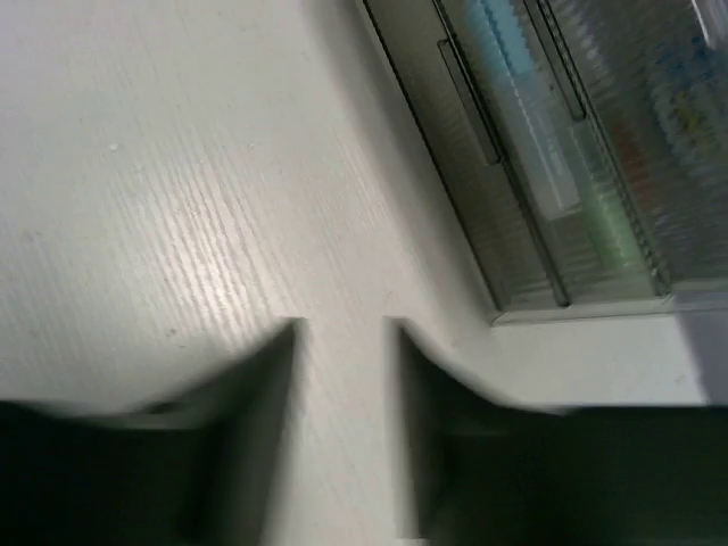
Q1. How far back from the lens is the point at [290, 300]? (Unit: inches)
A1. 9.1 in

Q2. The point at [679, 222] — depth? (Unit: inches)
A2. 6.9 in

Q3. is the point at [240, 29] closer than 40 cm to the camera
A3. Yes

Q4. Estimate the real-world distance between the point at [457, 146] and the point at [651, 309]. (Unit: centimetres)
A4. 13.2 cm

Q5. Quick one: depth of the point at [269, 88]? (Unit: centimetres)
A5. 24.4 cm

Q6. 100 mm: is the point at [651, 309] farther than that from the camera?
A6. Yes

